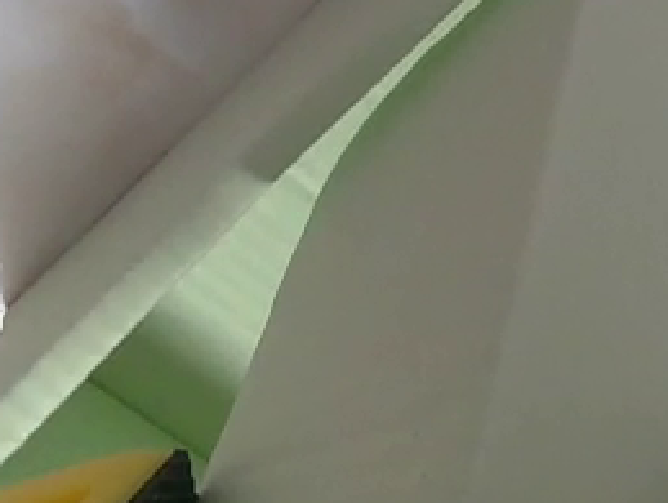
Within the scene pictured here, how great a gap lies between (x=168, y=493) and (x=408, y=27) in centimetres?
7.3

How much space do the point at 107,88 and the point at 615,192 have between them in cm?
7.9

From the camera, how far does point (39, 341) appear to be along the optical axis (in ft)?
0.468

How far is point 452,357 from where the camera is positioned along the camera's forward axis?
0.091m

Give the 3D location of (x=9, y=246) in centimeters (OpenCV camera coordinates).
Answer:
(-4.7, -0.1, 15.9)

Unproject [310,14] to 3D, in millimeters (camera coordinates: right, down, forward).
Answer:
(-3, -36, 152)

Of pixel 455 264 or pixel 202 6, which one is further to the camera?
pixel 202 6

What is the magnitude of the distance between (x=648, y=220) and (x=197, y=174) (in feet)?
0.208

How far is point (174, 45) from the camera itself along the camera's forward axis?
15.1 cm

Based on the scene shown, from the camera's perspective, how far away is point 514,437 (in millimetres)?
85

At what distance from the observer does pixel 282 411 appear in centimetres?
10.1

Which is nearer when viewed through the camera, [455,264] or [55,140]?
[455,264]

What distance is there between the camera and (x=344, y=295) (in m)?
0.110

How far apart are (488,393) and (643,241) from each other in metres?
0.031

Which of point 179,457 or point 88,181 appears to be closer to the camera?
point 179,457

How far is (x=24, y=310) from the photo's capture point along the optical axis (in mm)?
157

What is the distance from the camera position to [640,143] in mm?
112

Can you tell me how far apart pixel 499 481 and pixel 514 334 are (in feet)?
0.045

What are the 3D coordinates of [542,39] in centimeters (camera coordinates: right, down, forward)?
(2.5, -2.6, 11.9)

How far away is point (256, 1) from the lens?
15.1 centimetres
